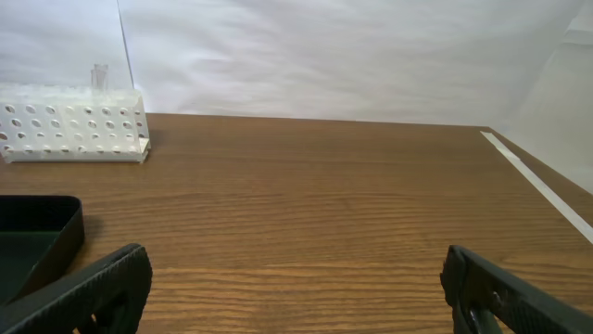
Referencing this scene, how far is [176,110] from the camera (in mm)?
600

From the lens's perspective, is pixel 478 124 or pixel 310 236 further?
pixel 478 124

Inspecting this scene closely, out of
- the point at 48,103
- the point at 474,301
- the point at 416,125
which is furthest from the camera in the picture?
the point at 416,125

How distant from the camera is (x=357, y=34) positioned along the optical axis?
559mm

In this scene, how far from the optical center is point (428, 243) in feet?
1.193

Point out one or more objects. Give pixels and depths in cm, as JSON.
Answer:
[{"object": "rack", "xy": [73, 124], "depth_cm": 41.2}]

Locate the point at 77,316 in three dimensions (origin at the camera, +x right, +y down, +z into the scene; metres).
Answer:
(-0.050, 0.033, 0.069)

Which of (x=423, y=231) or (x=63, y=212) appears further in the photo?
(x=423, y=231)

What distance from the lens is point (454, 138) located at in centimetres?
63.9

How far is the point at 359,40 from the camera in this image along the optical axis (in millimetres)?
565

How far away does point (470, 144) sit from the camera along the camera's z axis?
2.047 ft

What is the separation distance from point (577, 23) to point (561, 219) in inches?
17.00

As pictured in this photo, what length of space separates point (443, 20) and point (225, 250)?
1.841 ft

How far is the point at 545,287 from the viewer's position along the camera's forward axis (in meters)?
0.325

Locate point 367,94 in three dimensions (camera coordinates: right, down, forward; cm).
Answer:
(15.0, -15.7, 62.7)

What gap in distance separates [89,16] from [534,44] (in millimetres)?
837

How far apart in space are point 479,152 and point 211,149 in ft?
1.671

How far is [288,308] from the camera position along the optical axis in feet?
0.899
